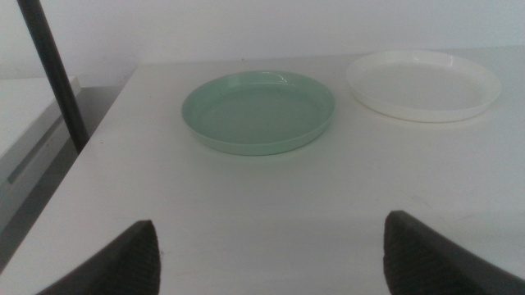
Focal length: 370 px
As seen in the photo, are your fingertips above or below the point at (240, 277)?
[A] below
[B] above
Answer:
B
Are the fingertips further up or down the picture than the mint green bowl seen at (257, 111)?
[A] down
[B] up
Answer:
A
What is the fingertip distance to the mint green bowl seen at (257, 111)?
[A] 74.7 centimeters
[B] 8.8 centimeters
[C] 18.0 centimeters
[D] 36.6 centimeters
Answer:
D
